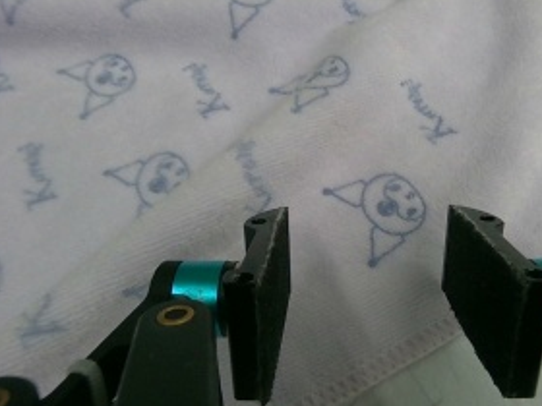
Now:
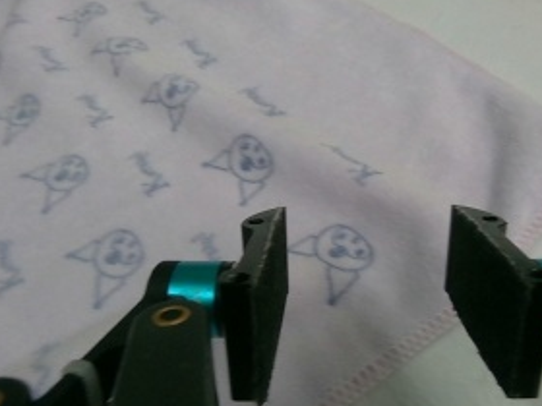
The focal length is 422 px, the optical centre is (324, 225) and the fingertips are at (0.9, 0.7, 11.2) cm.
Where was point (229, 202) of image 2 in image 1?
[296, 138]
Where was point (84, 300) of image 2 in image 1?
[121, 229]
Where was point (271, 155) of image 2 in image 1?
[347, 92]
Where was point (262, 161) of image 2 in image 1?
[336, 96]
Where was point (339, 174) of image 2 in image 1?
[411, 128]
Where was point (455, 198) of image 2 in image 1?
[537, 169]
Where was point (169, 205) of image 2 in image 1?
[226, 133]
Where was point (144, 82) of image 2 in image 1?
out of view
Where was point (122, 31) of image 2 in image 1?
out of view
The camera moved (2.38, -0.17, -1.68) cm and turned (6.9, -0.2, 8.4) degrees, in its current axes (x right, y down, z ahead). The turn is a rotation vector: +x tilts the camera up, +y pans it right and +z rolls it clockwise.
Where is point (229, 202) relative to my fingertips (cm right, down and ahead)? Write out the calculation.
Match in image 1: (296, 138)
Lens distortion: small
With the camera's turn undone = (296, 138) rotated by (-6.9, 0.2, -8.4) degrees = (289, 195)
Disparity in x = 289 - 229 = 60 px
Pixels from centre = 289 - 324 = -35 px
Depth = (focal length · move right - pixels from centre · move ahead) / disparity = (422 · 2.38 - (-35) · (-1.68)) / 60 = (1004.36 - 58.8) / 60 = 945.56 / 60 = 15.8 cm
Right of the camera = (x - centre x) · depth / focal length = (229 - 324) · 15.8 / 422 = -3.6 cm
Down from the camera = (y - centre y) · depth / focal length = (202 - 225) · 15.8 / 422 = -0.9 cm
Offset = (right, down, depth) - fingertips = (-3.6, -0.9, 15.8) - (0.9, 0.7, 11.2) = (-4.5, -1.6, 4.6) cm
Between the fingers? no
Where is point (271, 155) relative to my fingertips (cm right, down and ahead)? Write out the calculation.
Match in image 1: (347, 92)
Lens distortion: small
With the camera's turn undone = (347, 92) rotated by (-6.9, 0.2, -8.4) degrees = (332, 144)
Disparity in x = 332 - 271 = 61 px
Pixels from centre = 332 - 324 = 8 px
Depth = (focal length · move right - pixels from centre · move ahead) / disparity = (422 · 2.38 - 8 · (-1.68)) / 61 = (1004.36 - (-13.44)) / 61 = 1017.8 / 61 = 16.7 cm
Right of the camera = (x - centre x) · depth / focal length = (271 - 324) · 16.7 / 422 = -2.1 cm
Down from the camera = (y - centre y) · depth / focal length = (155 - 225) · 16.7 / 422 = -2.8 cm
Offset = (right, down, depth) - fingertips = (-2.1, -2.8, 16.7) - (0.9, 0.7, 11.2) = (-3.0, -3.5, 5.5) cm
Between the fingers? no
